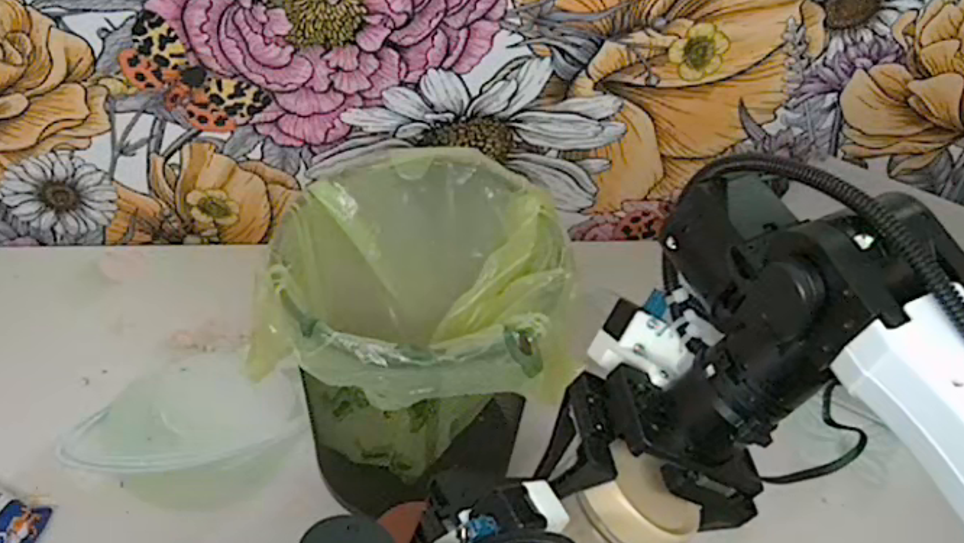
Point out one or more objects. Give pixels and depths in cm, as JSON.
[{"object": "green plastic bin liner", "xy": [401, 277], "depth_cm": 93.4}]
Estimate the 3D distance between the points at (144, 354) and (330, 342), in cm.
40.6
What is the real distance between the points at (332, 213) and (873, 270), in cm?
48.8
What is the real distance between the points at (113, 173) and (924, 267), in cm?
89.5
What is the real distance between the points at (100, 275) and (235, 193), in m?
0.177
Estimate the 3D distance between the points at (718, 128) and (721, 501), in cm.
61.4
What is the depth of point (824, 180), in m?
0.547
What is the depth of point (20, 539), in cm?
97.5
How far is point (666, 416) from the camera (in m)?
0.643
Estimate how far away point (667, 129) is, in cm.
115.5
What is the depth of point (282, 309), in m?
0.832
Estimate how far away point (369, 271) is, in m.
0.947
